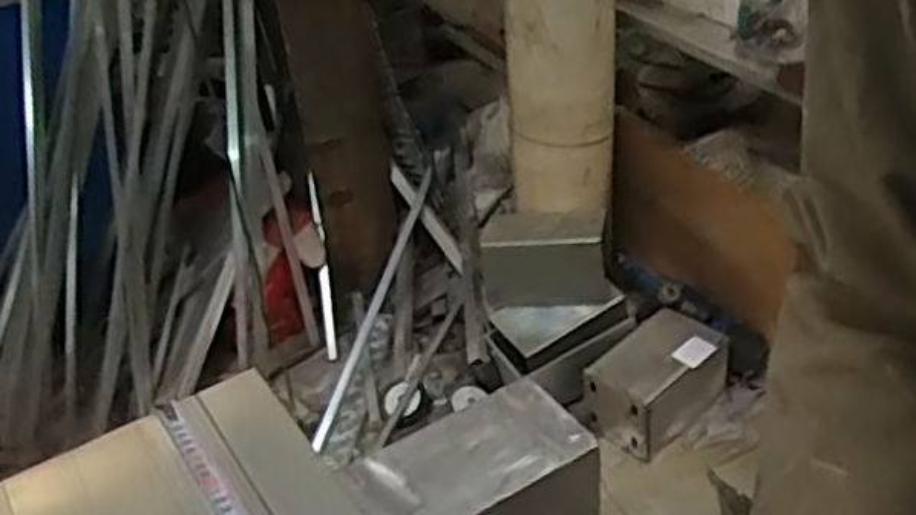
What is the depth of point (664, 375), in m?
1.694
